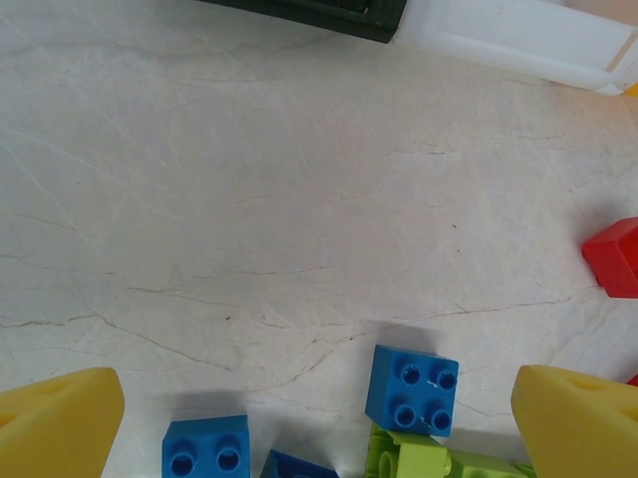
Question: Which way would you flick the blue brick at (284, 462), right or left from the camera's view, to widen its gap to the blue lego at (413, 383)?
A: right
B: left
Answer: B: left

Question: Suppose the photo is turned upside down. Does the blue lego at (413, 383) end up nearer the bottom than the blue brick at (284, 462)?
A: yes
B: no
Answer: A: yes

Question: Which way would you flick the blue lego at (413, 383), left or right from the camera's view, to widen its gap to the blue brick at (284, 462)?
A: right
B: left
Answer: A: right

